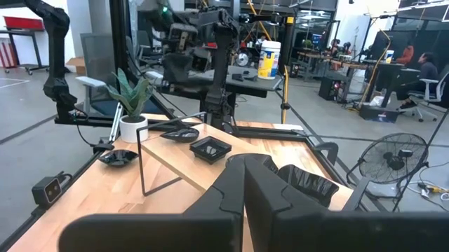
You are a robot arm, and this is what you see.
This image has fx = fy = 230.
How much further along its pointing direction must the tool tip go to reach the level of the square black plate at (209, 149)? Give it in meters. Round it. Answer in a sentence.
The fingertips would draw even with the square black plate at (209, 149) after a forward move of 0.32 m.

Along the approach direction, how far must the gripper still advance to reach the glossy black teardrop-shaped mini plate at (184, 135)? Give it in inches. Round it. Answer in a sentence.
In the pointing direction, the distance still to close between the jaws and the glossy black teardrop-shaped mini plate at (184, 135) is 15 in.

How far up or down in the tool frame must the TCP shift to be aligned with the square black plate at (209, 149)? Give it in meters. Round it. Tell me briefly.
Move 0.15 m down.

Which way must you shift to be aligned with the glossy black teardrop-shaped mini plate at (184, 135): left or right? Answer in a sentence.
Aligning the TCP with the glossy black teardrop-shaped mini plate at (184, 135) requires a shift to the left.

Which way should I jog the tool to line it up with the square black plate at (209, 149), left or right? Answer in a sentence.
To bring the tool in line with the square black plate at (209, 149), nudge it left.

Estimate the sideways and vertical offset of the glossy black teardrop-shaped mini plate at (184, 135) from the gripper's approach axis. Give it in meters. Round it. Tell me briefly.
You'd move 0.10 m left and 0.14 m down.

